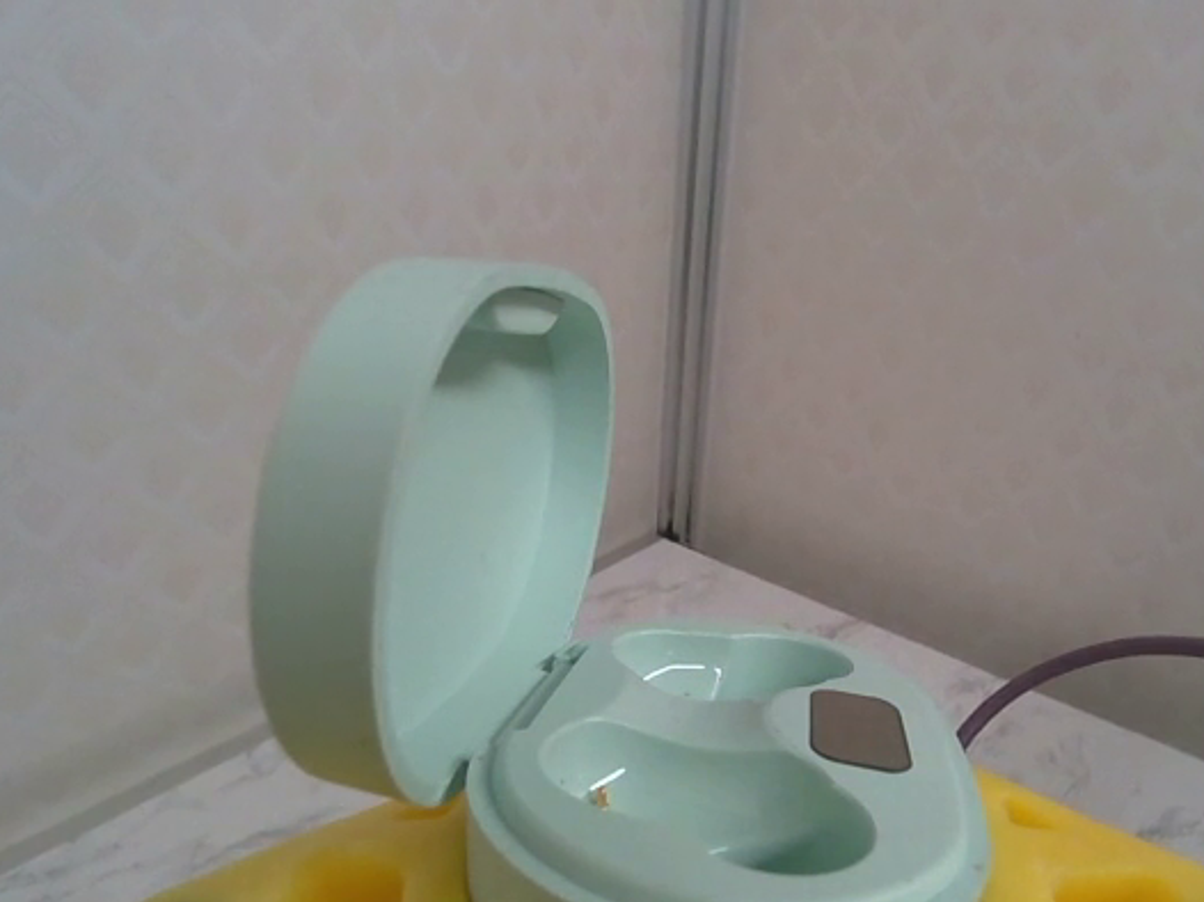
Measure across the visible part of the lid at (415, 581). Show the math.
Real size ~ 3.8 cm
Edge pixels: (376, 790), (475, 263)
Apparent size = sqrt((475 - 376)**2 + (790 - 263)**2) = 536 px
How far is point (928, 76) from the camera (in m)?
0.700
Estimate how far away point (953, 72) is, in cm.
68.8
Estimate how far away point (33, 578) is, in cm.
48.8
